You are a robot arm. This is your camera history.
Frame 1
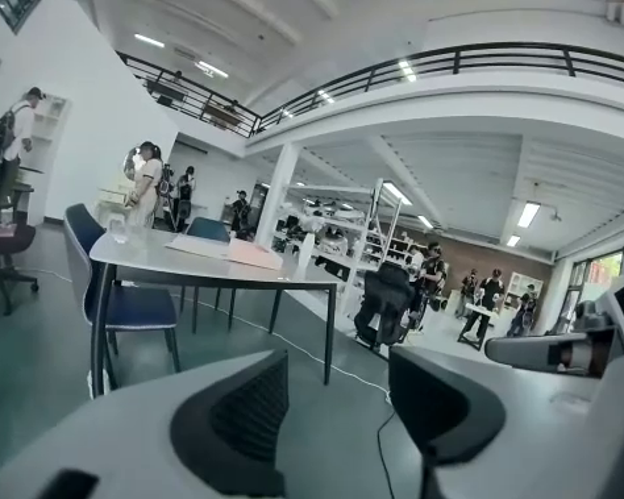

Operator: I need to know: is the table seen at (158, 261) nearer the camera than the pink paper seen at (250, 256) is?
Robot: yes
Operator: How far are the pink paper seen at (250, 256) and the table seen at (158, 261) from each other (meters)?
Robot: about 0.39 m
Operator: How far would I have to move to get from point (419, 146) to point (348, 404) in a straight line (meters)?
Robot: about 3.20 m
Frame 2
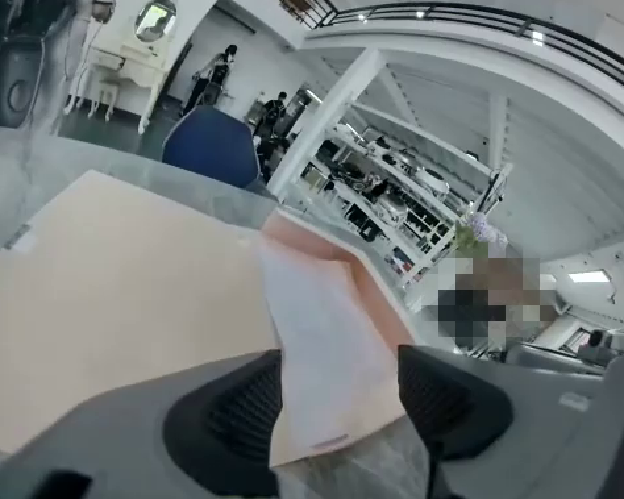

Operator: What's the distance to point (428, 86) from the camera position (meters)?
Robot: about 2.10 m
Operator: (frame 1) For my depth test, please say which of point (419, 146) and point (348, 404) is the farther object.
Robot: point (419, 146)
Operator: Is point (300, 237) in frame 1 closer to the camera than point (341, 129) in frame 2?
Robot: no
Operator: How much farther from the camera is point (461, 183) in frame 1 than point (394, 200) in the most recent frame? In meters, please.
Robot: 1.22 m
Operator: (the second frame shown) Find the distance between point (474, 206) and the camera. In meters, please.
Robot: about 1.08 m
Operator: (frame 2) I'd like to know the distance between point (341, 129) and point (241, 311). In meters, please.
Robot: about 2.45 m
